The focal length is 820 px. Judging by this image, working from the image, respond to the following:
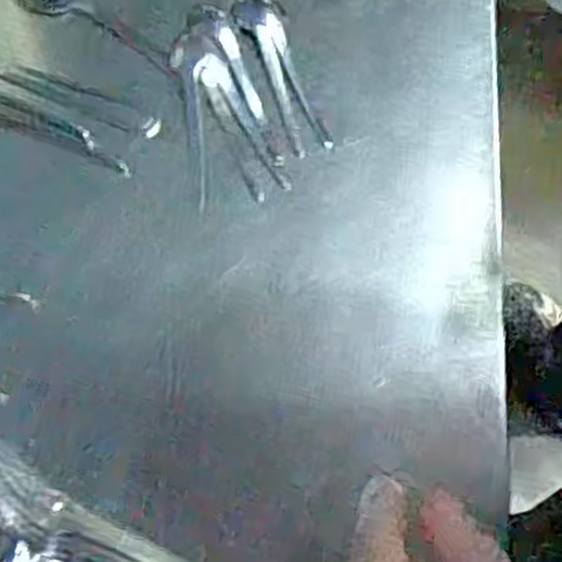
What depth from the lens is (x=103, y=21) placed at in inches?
22.36

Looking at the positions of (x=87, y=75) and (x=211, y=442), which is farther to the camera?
(x=87, y=75)

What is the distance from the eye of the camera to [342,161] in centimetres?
54.2

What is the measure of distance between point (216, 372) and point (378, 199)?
0.501 ft

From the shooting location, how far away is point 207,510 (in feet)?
1.542

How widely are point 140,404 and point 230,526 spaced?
0.089 meters

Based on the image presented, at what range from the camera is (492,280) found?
0.508m

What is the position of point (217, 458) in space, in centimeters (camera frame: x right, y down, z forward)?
(-3.7, 10.4, 48.3)

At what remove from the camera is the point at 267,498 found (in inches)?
18.74

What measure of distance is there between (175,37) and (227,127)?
0.254ft

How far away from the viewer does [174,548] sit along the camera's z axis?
457mm

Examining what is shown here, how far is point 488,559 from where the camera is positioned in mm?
296

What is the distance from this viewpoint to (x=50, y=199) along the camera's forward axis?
20.79 inches

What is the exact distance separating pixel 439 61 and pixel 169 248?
22.4 cm

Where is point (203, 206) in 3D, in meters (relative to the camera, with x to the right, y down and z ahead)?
(-0.050, -0.048, 0.532)

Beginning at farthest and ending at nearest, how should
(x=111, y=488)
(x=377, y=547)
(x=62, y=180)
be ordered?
(x=62, y=180)
(x=111, y=488)
(x=377, y=547)

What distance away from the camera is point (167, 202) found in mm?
532

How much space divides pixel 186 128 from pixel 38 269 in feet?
0.436

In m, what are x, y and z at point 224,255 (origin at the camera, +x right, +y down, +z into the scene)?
(-0.036, -0.016, 0.521)

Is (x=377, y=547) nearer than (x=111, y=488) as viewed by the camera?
Yes

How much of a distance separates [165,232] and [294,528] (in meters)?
0.198

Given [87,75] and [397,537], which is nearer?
[397,537]

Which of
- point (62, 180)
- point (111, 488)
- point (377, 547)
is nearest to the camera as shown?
point (377, 547)
